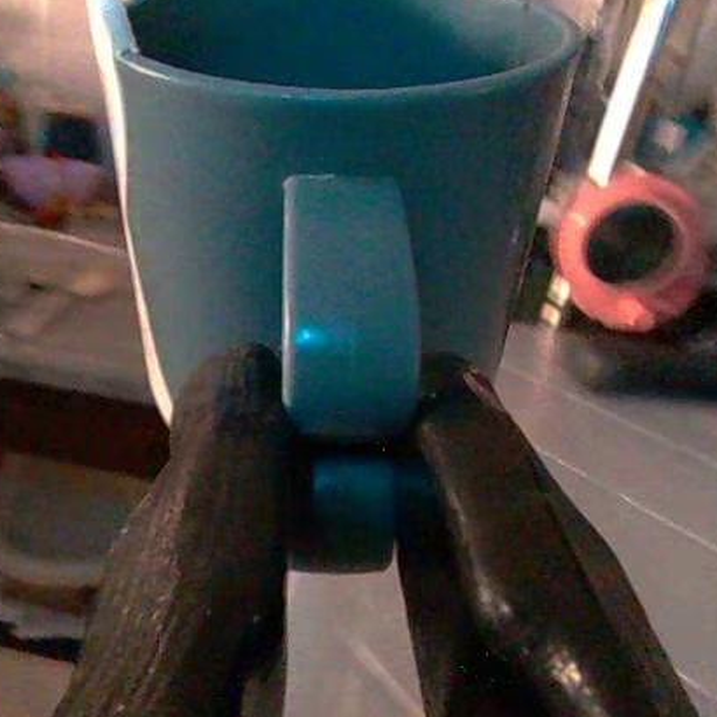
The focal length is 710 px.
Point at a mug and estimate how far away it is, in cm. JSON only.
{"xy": [334, 142], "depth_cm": 9.4}
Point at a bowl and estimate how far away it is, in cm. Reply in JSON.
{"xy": [34, 177], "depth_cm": 95.7}
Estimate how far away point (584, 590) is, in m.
0.059
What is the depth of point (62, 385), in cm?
52.7
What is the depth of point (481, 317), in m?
0.128
